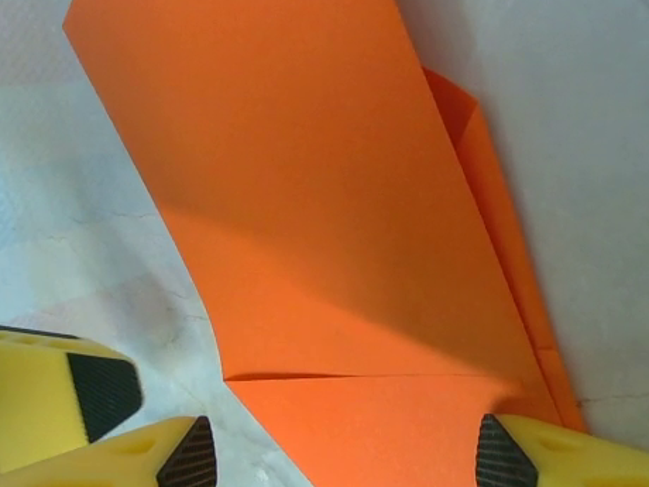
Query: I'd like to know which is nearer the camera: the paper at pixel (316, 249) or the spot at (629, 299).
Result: the spot at (629, 299)
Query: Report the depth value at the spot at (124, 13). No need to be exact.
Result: 14 cm
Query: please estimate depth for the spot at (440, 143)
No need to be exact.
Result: 8 cm
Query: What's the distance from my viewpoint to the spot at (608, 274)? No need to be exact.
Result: 7 cm
